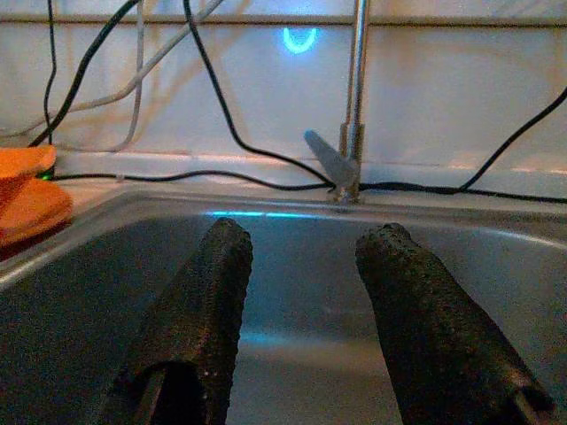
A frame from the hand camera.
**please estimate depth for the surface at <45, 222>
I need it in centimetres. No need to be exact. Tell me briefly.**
29 cm or so.

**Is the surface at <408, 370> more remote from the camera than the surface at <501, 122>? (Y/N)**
N

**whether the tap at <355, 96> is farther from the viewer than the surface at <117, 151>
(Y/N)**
N

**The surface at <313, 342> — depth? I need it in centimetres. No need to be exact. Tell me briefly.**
Depth: 41 cm.

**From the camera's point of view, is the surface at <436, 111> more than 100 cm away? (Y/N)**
N

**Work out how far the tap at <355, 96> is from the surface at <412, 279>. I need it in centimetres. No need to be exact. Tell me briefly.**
About 33 cm apart.

